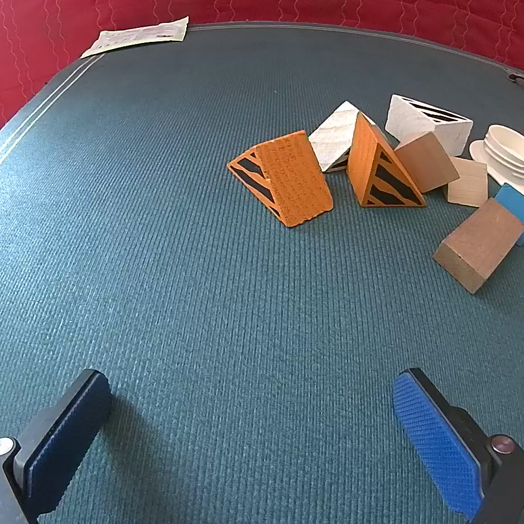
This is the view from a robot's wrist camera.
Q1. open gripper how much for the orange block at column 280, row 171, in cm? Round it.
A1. 3 cm

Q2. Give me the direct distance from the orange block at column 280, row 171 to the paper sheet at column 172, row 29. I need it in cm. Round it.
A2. 40 cm

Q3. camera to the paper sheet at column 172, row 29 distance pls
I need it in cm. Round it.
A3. 39 cm

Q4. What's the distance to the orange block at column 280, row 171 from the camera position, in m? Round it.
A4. 0.15 m

